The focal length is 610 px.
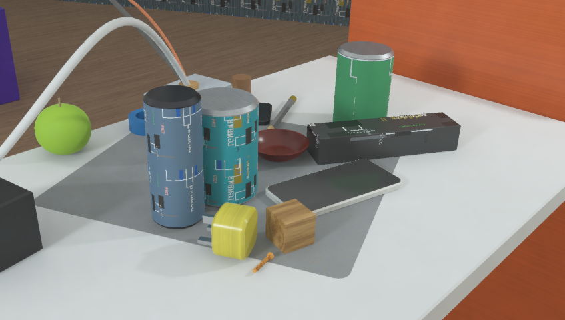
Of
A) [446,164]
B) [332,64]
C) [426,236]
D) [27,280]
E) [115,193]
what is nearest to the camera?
[27,280]

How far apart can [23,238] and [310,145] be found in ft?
1.153

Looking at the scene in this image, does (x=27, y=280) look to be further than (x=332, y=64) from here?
No

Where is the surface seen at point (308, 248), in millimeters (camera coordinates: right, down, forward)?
(25, 84, 579)

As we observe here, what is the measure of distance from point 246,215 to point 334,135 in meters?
0.218

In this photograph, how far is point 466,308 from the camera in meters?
1.198

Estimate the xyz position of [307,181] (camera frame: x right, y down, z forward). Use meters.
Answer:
(0.028, 0.024, 0.679)

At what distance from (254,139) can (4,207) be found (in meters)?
0.242

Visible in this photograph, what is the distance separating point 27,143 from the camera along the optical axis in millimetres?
2220

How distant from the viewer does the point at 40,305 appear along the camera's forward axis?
495 mm

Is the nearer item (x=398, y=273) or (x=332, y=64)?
(x=398, y=273)

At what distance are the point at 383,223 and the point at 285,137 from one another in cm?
20.5

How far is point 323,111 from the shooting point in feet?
2.918

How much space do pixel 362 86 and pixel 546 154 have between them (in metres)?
0.251

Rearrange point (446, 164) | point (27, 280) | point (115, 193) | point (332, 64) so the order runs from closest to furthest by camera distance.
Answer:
point (27, 280)
point (115, 193)
point (446, 164)
point (332, 64)

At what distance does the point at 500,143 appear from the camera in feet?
2.657

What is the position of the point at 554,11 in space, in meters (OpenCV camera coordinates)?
(0.407, -0.223, 0.913)

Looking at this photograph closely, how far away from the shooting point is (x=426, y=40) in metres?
1.074

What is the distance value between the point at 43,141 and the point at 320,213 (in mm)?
337

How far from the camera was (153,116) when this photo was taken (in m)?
0.546

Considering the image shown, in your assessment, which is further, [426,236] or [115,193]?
[115,193]

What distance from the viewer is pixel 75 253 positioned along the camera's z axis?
0.561 meters

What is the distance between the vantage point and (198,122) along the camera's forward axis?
564 millimetres
